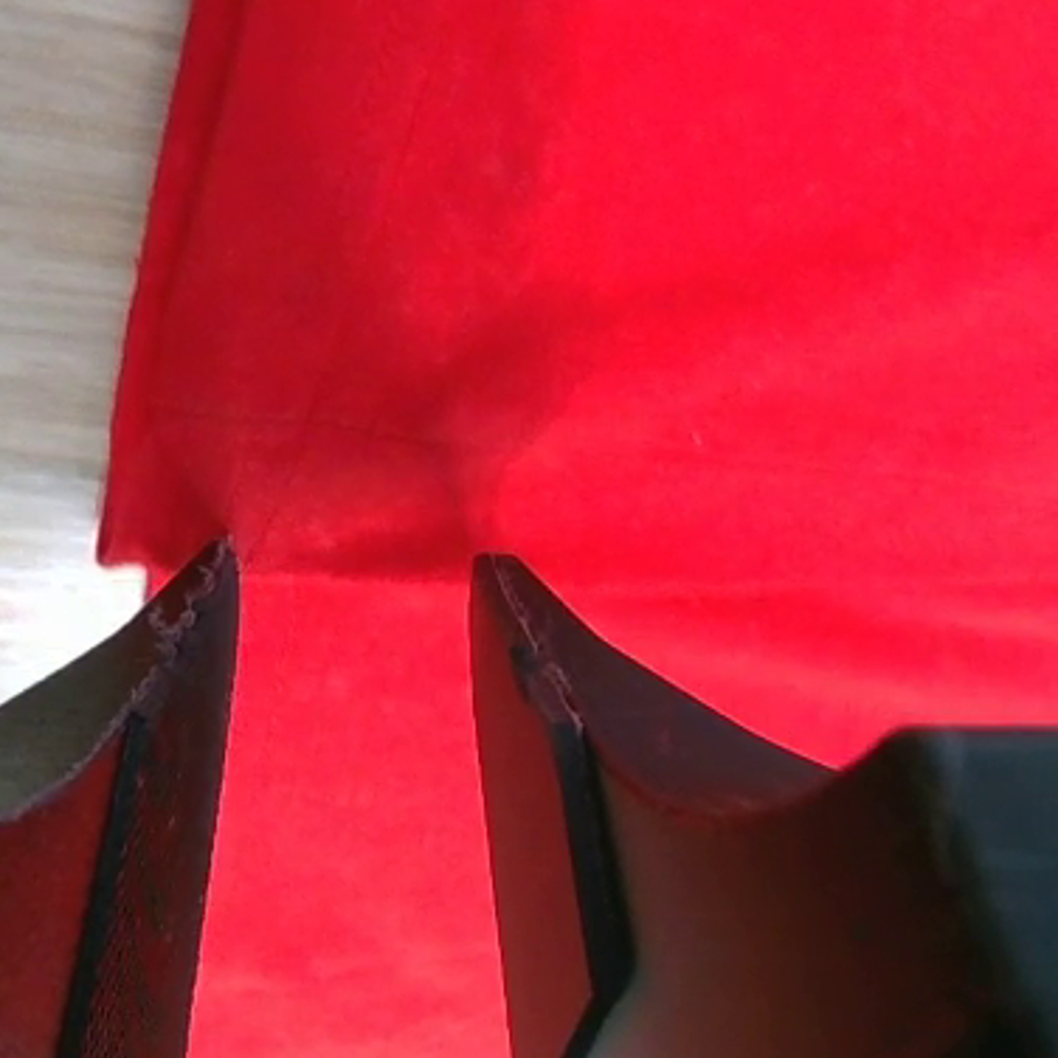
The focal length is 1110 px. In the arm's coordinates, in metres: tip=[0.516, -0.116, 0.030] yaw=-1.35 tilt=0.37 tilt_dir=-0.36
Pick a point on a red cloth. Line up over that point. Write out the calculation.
Red cloth: pixel (716, 195)
Spot straight below the gripper: (352, 538)
Gap right in the image ≈ 0.046 m
Gap up in the image ≈ 0.046 m
Image right, in the arm's axes = (cos(yaw), sin(yaw)) = (cos(-1.35), sin(-1.35)) = (0.219, -0.976)
Image up, in the arm's axes = (-sin(yaw), cos(yaw)) = (0.976, 0.219)
Move = gap right × image right + gap up × image up = 0.046 × (0.219, -0.976) + 0.046 × (0.976, 0.219) = (0.055, -0.035) m
New position = tip + move = (0.516, -0.116) + (0.055, -0.035) = (0.571, -0.151) m
Distance to move = √(0.055² + (-0.035)²) = 0.065 m
Lined up to begin with (within 0.02 m)? 0.065 ≥ 0.02, so no
